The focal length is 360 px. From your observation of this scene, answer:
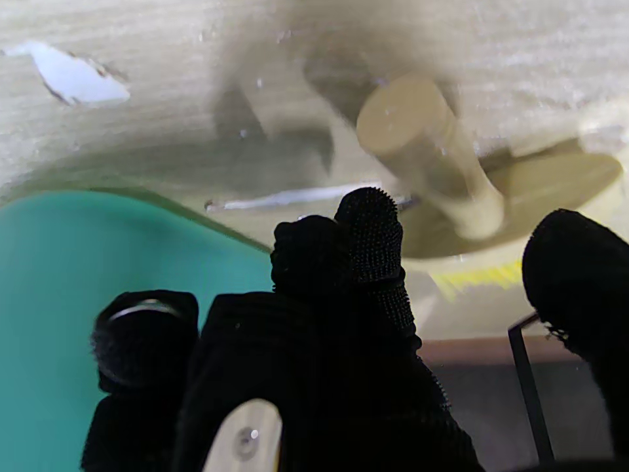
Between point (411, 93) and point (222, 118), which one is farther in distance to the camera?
point (222, 118)

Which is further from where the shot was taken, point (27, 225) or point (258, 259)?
point (258, 259)

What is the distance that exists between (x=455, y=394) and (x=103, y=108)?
47.6cm

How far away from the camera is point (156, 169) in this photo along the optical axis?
0.403 feet

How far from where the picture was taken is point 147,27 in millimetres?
77

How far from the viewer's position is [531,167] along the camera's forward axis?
127 millimetres

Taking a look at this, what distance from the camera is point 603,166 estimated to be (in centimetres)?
11.6

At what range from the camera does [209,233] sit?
155mm

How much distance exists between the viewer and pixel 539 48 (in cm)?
9.0

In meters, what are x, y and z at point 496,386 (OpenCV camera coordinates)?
(0.220, 0.182, 0.447)

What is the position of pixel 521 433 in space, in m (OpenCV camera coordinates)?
(0.237, 0.228, 0.425)

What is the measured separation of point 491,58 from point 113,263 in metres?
0.127

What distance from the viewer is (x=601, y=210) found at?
0.395ft

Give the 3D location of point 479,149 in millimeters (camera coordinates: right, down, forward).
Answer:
(56, -29, 125)

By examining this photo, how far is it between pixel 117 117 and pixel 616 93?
144mm

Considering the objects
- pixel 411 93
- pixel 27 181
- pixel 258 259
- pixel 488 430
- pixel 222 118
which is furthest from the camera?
pixel 488 430

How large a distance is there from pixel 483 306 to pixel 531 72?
0.837 feet

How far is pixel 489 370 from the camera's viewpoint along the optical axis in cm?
45.7

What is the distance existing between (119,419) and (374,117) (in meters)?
0.088

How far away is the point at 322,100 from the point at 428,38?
0.030 meters

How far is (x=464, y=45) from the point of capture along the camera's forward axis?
88 millimetres

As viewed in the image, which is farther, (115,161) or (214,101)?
(115,161)

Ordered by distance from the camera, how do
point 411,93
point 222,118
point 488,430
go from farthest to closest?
point 488,430 → point 222,118 → point 411,93
